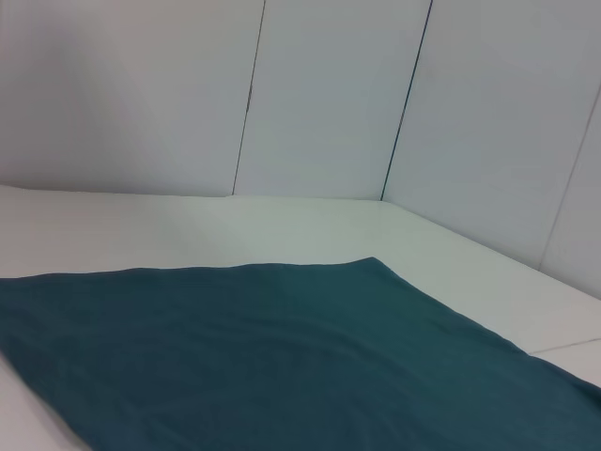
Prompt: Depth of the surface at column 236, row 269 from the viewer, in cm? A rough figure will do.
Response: 70 cm.

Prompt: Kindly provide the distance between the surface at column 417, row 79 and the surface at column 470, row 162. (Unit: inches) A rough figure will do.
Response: 9 in.

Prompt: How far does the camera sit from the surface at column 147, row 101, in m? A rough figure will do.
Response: 0.90 m.

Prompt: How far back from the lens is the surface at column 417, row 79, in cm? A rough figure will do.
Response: 118 cm.

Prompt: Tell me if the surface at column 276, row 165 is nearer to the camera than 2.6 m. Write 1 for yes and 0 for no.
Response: 1

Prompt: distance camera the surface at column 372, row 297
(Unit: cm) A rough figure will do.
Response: 70 cm.

